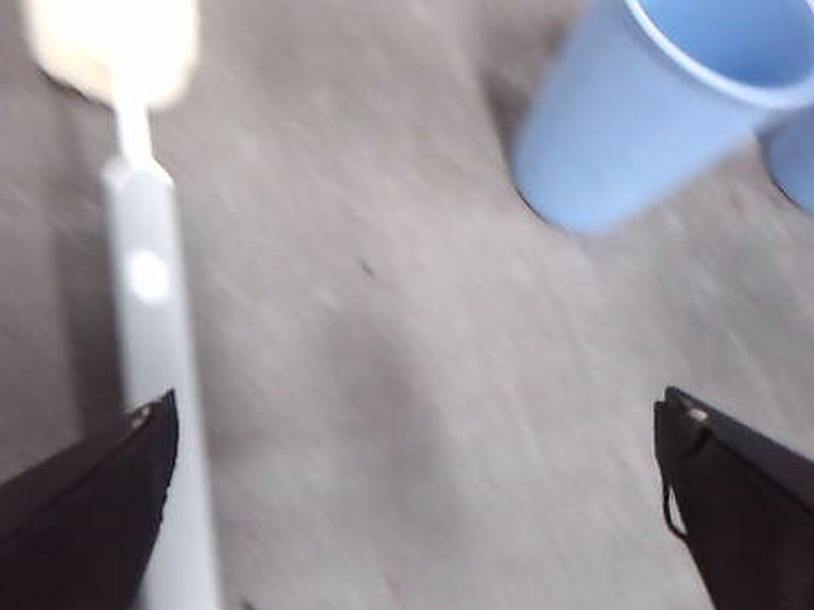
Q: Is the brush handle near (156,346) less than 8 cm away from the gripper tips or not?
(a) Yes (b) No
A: b
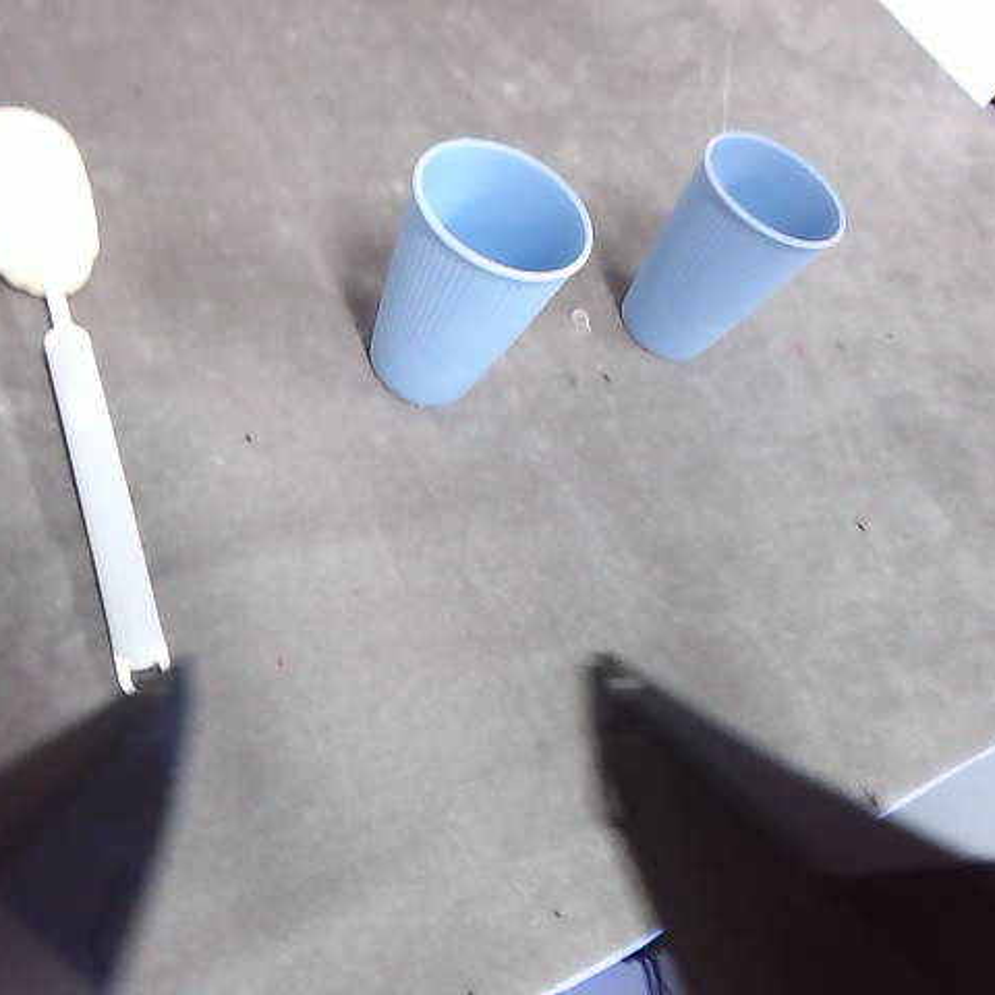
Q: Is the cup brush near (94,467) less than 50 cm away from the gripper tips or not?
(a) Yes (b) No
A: a
